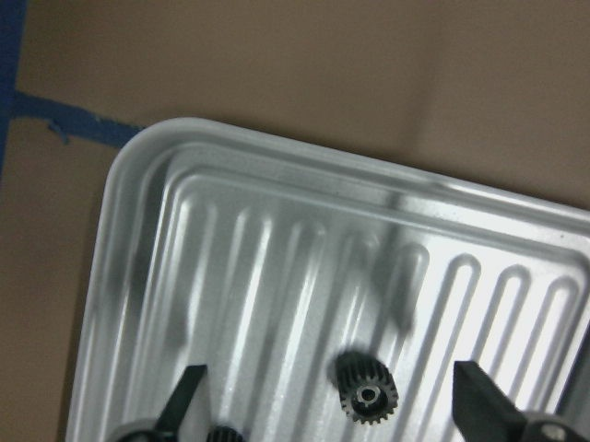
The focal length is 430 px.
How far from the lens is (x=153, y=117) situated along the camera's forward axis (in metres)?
0.145

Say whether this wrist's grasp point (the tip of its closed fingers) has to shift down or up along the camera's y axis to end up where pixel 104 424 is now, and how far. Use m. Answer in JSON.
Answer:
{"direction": "down", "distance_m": 0.020}

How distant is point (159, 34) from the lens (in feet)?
0.460

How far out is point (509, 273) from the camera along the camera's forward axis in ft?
0.518

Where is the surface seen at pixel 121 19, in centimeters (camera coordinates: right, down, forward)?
(-5.9, -6.5, 13.9)

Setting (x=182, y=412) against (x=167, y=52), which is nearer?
(x=182, y=412)

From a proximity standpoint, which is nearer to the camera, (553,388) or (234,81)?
(234,81)

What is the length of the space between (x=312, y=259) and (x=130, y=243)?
2.53 inches

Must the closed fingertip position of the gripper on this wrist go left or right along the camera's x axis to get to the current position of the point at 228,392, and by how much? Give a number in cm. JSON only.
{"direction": "left", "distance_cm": 3.9}

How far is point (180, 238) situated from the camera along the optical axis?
0.497 ft

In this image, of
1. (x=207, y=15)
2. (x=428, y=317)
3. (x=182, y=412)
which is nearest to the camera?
(x=182, y=412)

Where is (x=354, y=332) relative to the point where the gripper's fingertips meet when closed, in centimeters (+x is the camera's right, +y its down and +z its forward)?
(1.0, -1.7, 0.1)

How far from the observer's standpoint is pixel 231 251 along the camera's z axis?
15.3cm

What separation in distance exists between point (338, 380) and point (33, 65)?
15.3 centimetres

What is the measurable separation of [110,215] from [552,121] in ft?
0.516

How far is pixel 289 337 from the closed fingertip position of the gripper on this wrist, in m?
0.021

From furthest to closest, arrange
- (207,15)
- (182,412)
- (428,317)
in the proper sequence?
1. (428,317)
2. (207,15)
3. (182,412)

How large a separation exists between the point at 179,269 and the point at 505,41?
13.8 centimetres

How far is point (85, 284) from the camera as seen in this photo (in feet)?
0.508

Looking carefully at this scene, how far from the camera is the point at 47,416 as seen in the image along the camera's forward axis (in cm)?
16.4

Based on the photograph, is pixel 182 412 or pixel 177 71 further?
pixel 177 71

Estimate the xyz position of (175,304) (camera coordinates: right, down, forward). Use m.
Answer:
(-0.046, 0.032, 0.156)

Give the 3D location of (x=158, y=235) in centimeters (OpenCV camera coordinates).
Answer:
(-5.0, 0.6, 15.0)

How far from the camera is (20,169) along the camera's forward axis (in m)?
0.146

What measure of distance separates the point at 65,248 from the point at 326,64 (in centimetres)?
11.2

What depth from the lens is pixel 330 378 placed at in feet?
0.538

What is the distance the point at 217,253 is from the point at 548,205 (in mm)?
119
